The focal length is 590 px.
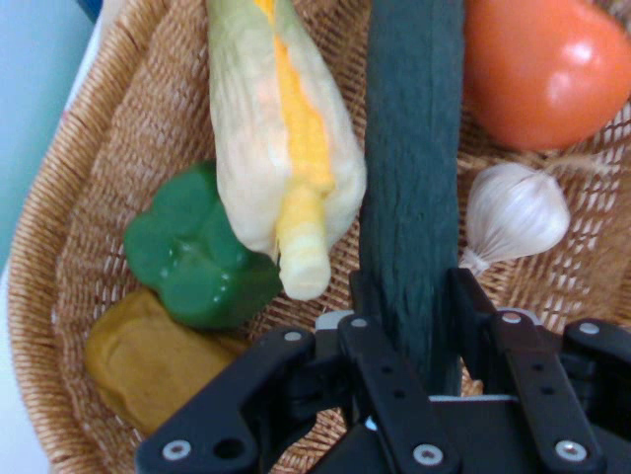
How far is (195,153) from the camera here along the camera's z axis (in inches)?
12.70

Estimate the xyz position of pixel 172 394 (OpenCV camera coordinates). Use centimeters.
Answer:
(-6.3, 6.9, 26.1)

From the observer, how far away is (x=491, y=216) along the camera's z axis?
10.98 inches

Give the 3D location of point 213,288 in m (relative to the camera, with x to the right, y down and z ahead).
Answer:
(-0.043, 0.022, 0.250)

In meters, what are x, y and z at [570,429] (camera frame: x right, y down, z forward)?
(0.042, 0.032, 0.100)

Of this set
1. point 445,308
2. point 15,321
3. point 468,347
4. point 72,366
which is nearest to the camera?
point 468,347

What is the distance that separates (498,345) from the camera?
0.14 meters

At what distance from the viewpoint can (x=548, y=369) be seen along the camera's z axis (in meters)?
0.12

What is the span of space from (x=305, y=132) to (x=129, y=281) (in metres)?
0.17

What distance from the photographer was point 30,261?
257mm

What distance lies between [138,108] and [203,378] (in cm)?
13.6

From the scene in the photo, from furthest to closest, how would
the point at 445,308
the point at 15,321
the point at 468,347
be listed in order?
the point at 15,321
the point at 445,308
the point at 468,347

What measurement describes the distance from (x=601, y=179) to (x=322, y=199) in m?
0.18

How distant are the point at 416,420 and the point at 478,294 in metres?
0.07

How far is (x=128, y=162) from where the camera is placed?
11.77 inches

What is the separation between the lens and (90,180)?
281mm

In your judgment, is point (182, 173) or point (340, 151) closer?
point (340, 151)

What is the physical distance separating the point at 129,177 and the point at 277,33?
136 millimetres

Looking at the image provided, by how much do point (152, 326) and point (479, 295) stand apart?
15.4 centimetres

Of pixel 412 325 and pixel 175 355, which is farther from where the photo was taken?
pixel 175 355

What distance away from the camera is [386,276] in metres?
0.18

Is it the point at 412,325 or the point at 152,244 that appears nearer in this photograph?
the point at 412,325

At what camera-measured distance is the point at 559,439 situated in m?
0.10
